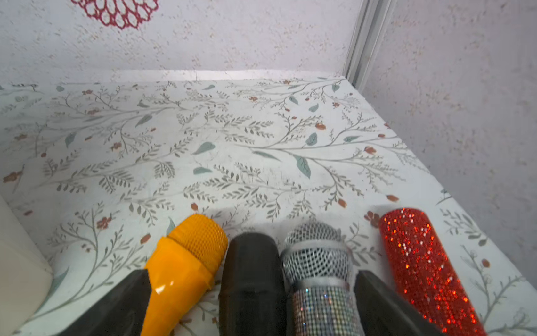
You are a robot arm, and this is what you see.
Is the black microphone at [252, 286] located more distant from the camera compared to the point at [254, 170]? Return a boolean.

False

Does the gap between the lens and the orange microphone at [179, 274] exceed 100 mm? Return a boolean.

True

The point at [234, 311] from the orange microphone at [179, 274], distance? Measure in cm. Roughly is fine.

4 cm.

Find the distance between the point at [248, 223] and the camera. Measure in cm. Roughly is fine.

21 cm.

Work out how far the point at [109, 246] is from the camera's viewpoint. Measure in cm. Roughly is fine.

18 cm.

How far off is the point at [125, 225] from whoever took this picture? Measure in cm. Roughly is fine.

20 cm.

